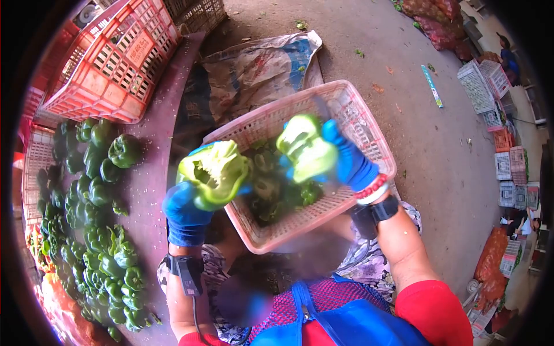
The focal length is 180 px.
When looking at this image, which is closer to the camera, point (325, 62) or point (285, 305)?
point (285, 305)

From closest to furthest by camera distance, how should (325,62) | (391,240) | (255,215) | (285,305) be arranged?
(285,305), (391,240), (255,215), (325,62)

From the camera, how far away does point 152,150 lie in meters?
0.365

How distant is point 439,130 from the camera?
859 millimetres

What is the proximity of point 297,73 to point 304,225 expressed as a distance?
708 mm

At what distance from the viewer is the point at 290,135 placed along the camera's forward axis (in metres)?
0.263

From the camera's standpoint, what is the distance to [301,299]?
0.825 ft

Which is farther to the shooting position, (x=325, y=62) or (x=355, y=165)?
(x=325, y=62)

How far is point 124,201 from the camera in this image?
352 mm

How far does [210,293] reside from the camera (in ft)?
0.978

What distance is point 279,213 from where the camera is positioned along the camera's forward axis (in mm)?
683

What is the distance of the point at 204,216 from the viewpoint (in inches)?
10.47

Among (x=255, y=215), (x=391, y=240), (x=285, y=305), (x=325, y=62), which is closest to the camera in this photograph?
(x=285, y=305)

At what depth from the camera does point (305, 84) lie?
73.8 centimetres

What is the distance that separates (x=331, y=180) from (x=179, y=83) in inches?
18.33

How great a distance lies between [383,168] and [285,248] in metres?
0.515

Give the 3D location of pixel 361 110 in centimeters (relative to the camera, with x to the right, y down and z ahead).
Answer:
(25.4, -24.1, 50.2)

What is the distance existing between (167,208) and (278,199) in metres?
0.508

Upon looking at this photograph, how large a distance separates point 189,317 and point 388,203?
0.407 meters

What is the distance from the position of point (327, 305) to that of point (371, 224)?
16.1 cm

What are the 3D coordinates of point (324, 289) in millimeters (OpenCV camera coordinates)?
(73, 184, 269)

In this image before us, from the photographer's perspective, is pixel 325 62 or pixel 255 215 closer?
pixel 255 215

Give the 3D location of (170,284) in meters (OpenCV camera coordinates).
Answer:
(-0.203, 0.181, 0.236)
